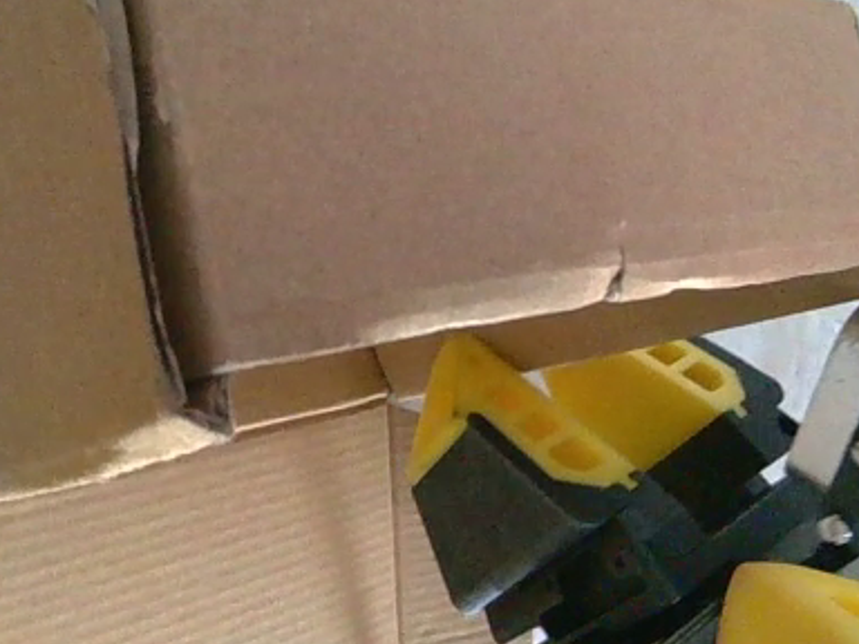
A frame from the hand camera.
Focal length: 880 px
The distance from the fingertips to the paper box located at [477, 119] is 53 mm.
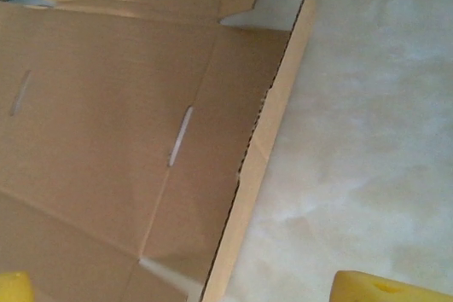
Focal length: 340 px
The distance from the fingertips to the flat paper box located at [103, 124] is 156 mm.
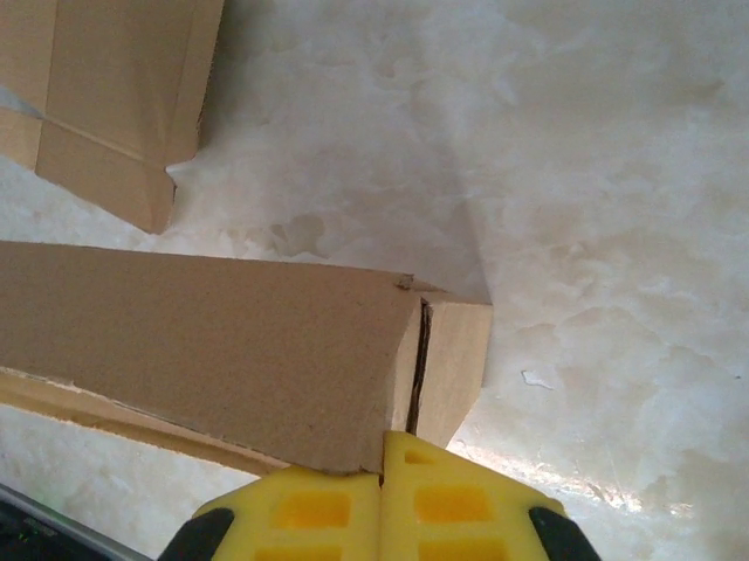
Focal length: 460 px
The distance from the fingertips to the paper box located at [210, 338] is 42 mm.
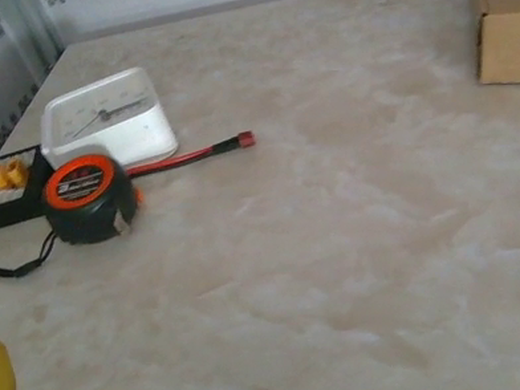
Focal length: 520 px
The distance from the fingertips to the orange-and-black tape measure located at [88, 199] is 242 mm.
